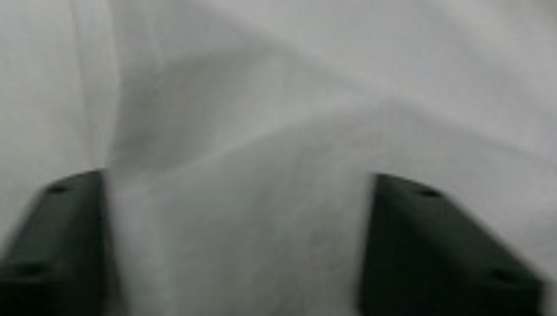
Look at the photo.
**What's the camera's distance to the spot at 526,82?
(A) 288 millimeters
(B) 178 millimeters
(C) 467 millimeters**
(B) 178 millimeters

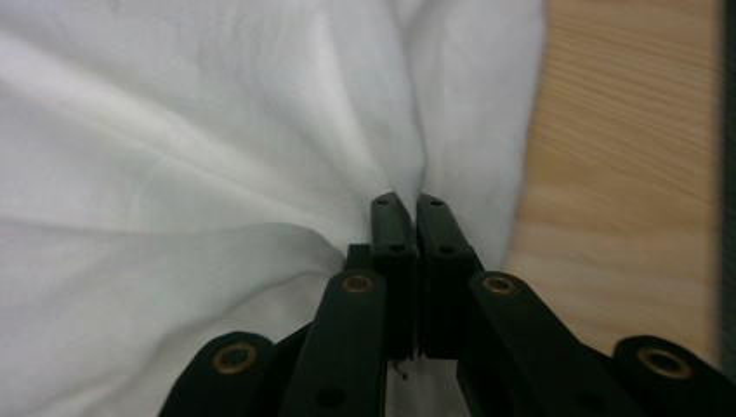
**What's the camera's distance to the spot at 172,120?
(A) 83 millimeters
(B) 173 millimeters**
(B) 173 millimeters

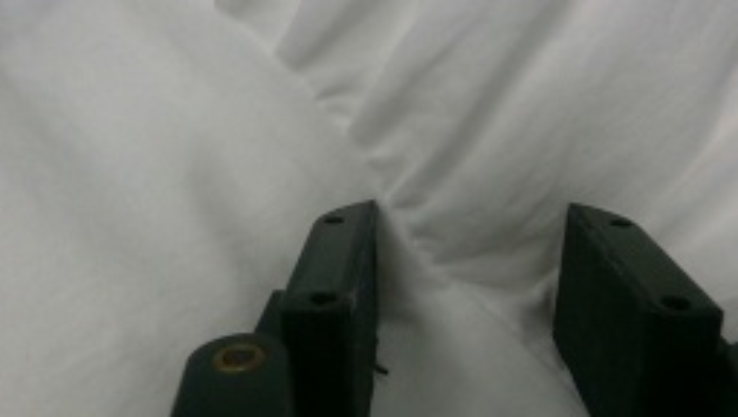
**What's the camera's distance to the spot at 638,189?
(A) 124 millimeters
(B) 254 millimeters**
(A) 124 millimeters

